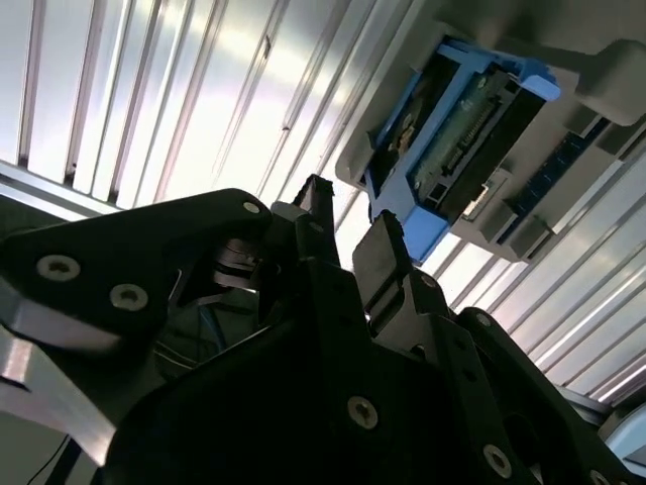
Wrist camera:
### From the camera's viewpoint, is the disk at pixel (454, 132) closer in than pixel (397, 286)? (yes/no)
No.

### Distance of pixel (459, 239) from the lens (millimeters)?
The camera is 389 millimeters from pixel (459, 239).

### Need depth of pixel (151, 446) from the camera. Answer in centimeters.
Roughly 5.5 centimeters.

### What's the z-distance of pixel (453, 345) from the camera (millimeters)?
Roughly 94 millimeters from the viewpoint.

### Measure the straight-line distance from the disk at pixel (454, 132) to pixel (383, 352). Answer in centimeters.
Close to 13.9 centimeters.

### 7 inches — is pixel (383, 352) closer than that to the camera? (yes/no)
Yes.

